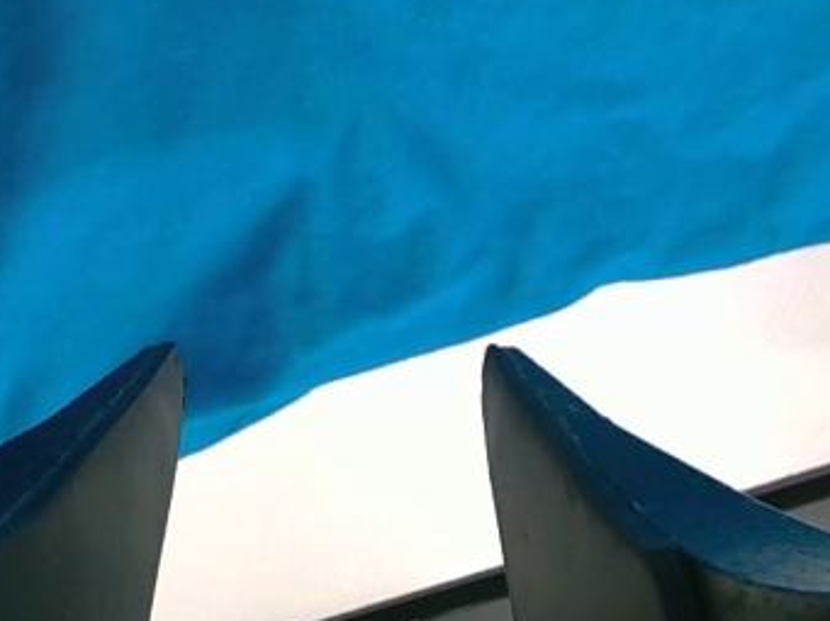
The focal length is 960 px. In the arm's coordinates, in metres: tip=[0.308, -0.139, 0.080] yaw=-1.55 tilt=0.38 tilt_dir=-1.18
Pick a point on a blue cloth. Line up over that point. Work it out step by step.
Blue cloth: pixel (303, 20)
Where the gripper would land: (217, 130)
Gap right in the picture ≈ 0.019 m
Gap up in the picture ≈ 0.022 m
Picture right, in the arm's axes = (cos(yaw), sin(yaw)) = (cos(-1.55), sin(-1.55)) = (0.021, -1.000)
Picture up, in the arm's axes = (-sin(yaw), cos(yaw)) = (1.000, 0.021)
Move = gap right × picture right + gap up × picture up = 0.019 × (0.021, -1.000) + 0.022 × (1.000, 0.021) = (0.022, -0.019) m
New position = tip + move = (0.308, -0.139) + (0.022, -0.019) = (0.330, -0.158) m
Length of the move = √(0.022² + (-0.019)²) = 0.029 m
Lined up already (within 0.02 m)? 0.029 ≥ 0.02, so no
